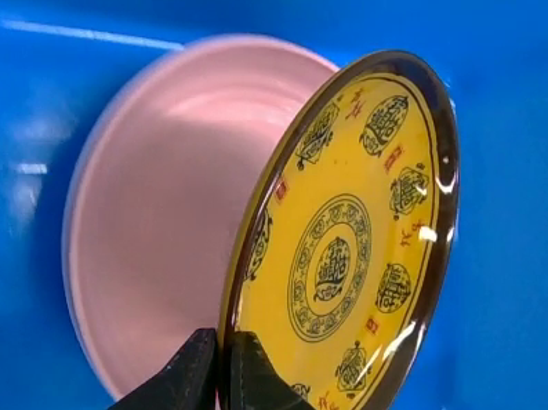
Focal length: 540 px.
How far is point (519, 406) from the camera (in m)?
0.346
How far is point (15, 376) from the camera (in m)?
0.239
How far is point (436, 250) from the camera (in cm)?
22.2
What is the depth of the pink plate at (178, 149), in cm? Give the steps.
Real size ≈ 15.2 cm
Edge pixels: (92, 363), (243, 36)
Size in pixels = sqrt((243 - 92)^2 + (363 - 36)^2) = 360 px
Distance = focal length * real size / size in pixels = 540 * 15.2 / 360 = 22.8 cm
